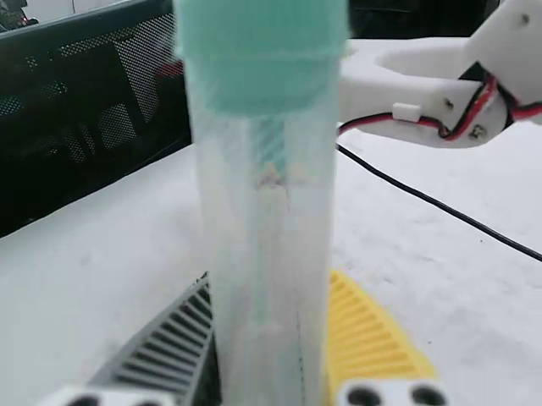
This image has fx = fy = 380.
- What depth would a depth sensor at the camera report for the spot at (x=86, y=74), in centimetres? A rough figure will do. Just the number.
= 53
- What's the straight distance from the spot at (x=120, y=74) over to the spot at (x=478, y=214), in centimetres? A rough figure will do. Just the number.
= 51
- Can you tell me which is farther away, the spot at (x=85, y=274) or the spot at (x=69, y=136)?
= spot at (x=69, y=136)
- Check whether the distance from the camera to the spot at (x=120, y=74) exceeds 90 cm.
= No
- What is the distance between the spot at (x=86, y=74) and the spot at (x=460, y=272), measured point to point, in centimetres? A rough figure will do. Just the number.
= 52
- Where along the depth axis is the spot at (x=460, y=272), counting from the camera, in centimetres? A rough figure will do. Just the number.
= 28
